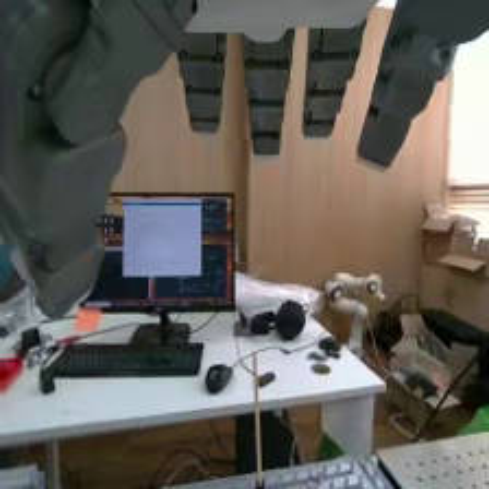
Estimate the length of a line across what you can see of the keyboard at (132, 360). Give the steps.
Actual size: about 42.1 cm
Edges: (57, 360), (199, 360)
Size in the image = 199 - 57 = 142 px
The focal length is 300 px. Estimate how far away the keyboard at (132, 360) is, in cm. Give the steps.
Depth = focal length * actual size / size in the image = 300 * 42.1 / 142 = 88.9 cm
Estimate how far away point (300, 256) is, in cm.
274.6
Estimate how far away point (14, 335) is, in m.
1.036
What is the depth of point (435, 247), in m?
2.961
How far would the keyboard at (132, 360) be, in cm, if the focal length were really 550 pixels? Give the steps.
Depth = focal length * actual size / size in the image = 550 * 42.1 / 142 = 163.1 cm
